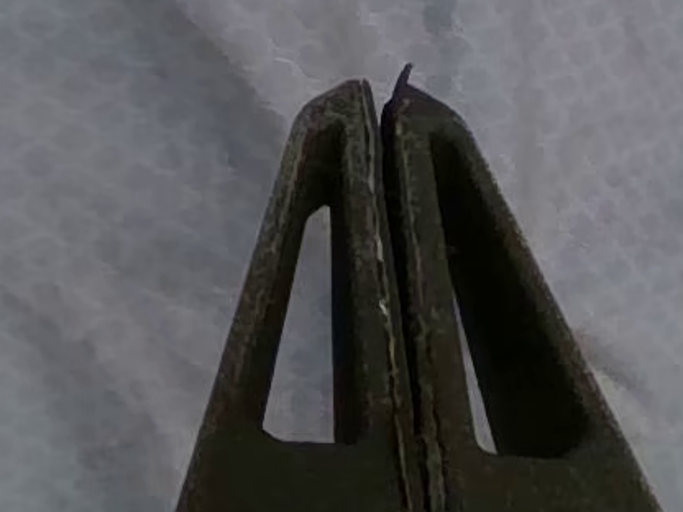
Is it the spot at pixel (613, 471) or the spot at pixel (570, 214) that's closer to the camera?
Answer:
The spot at pixel (613, 471) is closer to the camera.
Compute the depth difference, the spot at pixel (652, 440) minus the spot at pixel (549, 205). (Unit: inches) Roughly is fine.
Answer:
My estimate is 2 in.
Say which is more distant from the camera: the spot at pixel (391, 253) or the spot at pixel (12, 255).
Answer:
I think the spot at pixel (12, 255).
How far back from the lens is the spot at pixel (104, 36)? (Unit: inches) Roughly is fine.
Answer:
About 8 in.
distance from the spot at pixel (613, 471) to the spot at pixel (570, 214)? (Unit: inches) Roughly is fine.
Answer:
I'd say 7 in.
Find the real distance, not the image one, between the spot at pixel (549, 205) and the spot at pixel (12, 255). (Unit: inches) Roughly is fine.
Answer:
Roughly 5 in in a straight line.
